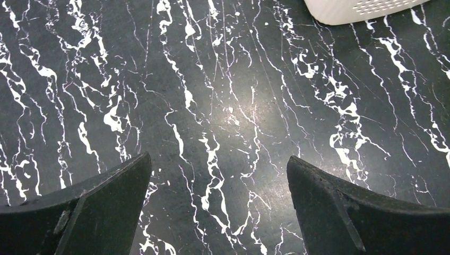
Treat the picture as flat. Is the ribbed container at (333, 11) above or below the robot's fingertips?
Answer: Above
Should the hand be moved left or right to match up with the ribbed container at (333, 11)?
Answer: Right
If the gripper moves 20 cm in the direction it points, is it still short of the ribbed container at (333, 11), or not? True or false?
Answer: True
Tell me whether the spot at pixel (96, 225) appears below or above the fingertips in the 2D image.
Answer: Below
